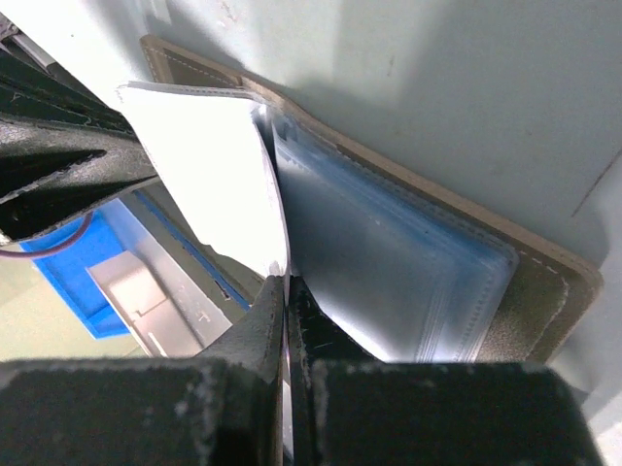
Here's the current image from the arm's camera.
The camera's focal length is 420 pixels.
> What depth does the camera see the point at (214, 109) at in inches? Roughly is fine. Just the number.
5
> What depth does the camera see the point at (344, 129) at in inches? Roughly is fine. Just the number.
4
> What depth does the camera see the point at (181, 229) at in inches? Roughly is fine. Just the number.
11
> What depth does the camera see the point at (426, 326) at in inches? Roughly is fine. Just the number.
4
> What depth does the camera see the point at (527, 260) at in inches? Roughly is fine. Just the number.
3
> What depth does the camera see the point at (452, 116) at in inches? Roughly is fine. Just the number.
3
